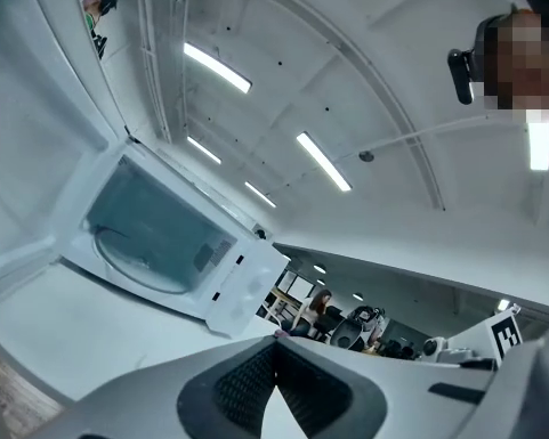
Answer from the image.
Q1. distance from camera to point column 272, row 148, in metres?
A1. ~4.392 metres.

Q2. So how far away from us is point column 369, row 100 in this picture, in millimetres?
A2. ~2139 millimetres.

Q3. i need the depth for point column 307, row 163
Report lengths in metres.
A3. ~4.062 metres.

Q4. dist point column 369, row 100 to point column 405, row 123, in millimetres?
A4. ~610 millimetres.

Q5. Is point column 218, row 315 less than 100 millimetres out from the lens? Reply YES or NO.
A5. NO.

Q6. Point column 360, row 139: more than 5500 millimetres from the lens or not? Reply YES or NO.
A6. NO.

